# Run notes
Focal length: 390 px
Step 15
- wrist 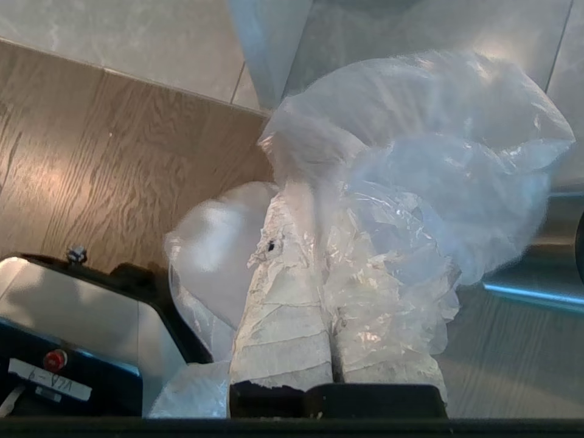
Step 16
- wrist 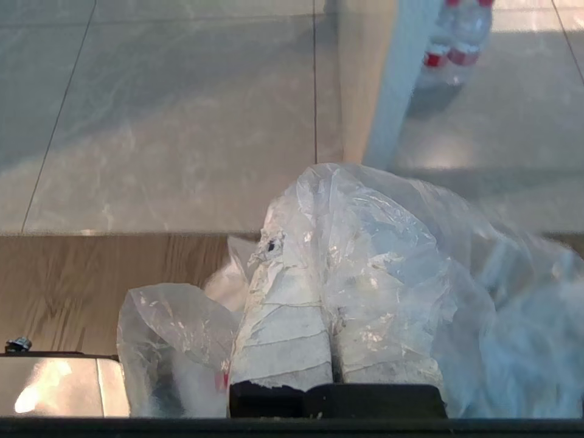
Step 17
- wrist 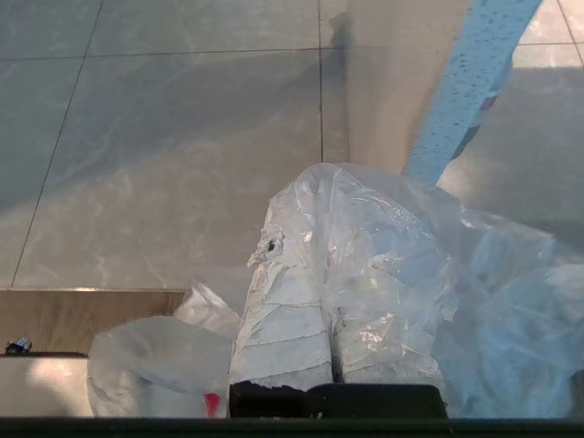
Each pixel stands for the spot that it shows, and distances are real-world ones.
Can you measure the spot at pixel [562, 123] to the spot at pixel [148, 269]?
93.6 centimetres
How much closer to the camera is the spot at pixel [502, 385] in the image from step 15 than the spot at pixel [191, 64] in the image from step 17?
18.8 centimetres
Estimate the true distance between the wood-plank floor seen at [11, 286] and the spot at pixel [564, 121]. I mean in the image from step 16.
121.0 centimetres
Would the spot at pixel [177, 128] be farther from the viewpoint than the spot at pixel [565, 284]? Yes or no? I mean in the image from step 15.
yes
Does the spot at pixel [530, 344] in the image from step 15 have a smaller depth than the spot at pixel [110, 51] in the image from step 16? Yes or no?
yes
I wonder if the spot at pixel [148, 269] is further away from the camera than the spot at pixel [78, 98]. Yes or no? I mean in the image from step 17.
no
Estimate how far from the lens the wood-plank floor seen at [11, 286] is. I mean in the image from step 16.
74.2 centimetres
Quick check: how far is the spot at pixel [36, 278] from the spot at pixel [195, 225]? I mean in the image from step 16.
32.7 centimetres
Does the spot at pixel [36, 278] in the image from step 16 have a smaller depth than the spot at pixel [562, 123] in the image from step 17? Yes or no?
yes
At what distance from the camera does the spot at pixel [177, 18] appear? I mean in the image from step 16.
104.1 centimetres
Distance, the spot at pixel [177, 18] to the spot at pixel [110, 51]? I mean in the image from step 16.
19.9 centimetres
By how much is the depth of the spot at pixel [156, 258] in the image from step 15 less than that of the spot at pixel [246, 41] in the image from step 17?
19.3 centimetres
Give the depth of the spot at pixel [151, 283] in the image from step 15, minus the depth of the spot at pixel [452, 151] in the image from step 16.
-17.8 centimetres
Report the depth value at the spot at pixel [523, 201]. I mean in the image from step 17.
79.5 centimetres
